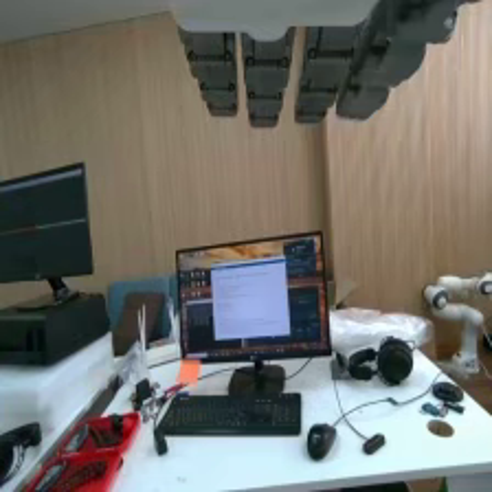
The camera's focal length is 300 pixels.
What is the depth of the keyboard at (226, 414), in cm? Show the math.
Actual size ≈ 42.7 cm
Endpoints: (165, 414), (299, 414)
Size in pixels = 299 - 165 = 134 px
Distance = focal length · actual size / size in pixels = 300 · 42.7 / 134 = 95.6 cm
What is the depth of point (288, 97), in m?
2.568
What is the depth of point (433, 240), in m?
2.468
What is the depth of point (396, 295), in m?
2.481
